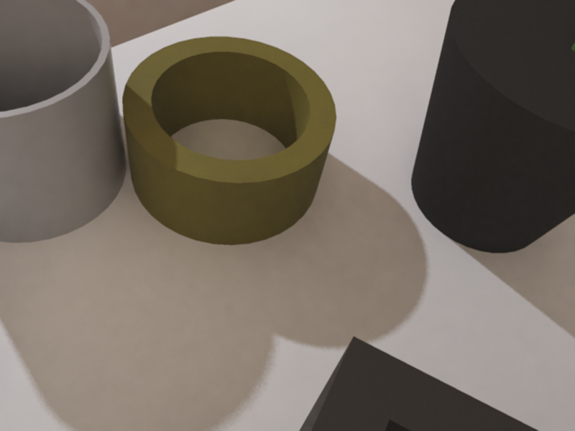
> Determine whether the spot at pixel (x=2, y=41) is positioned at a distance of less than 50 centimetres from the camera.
yes
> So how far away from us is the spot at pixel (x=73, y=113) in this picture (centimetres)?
About 21.4 centimetres from the camera.
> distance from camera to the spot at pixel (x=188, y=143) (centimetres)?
The depth is 30.6 centimetres.
